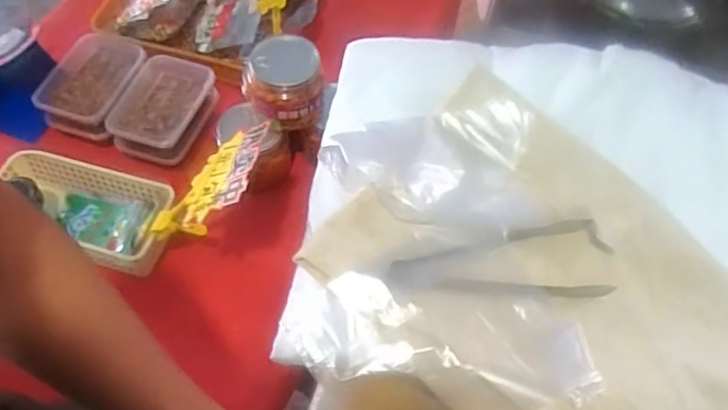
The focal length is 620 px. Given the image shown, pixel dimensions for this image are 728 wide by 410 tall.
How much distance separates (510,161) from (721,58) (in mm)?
1622

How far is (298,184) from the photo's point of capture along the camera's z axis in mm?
1016

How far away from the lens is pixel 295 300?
2.048ft

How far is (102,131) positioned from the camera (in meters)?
1.01

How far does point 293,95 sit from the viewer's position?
88.9 cm

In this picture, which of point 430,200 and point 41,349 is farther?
point 430,200

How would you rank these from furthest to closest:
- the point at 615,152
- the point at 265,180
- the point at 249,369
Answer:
the point at 265,180, the point at 249,369, the point at 615,152

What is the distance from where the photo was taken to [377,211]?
2.175 feet

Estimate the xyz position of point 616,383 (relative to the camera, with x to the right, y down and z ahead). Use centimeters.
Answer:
(24.6, 17.4, 60.8)

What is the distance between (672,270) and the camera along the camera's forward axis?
69.4 cm

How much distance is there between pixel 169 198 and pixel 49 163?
19.0 centimetres

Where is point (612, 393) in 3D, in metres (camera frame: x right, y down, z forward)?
(0.240, 0.181, 0.602)

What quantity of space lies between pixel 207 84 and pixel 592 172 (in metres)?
0.62

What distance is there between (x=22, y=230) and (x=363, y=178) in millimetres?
336

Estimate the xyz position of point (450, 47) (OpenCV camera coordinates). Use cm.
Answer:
(11.5, -21.0, 83.4)

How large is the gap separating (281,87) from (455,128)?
283 millimetres

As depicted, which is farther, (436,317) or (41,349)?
(436,317)

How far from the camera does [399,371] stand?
0.58 meters

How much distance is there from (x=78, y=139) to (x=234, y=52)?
30.2 cm

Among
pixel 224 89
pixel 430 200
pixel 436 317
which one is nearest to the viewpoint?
pixel 436 317

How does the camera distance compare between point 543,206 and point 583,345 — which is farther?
point 543,206

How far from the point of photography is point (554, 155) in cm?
72.9

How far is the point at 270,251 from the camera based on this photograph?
0.96 metres
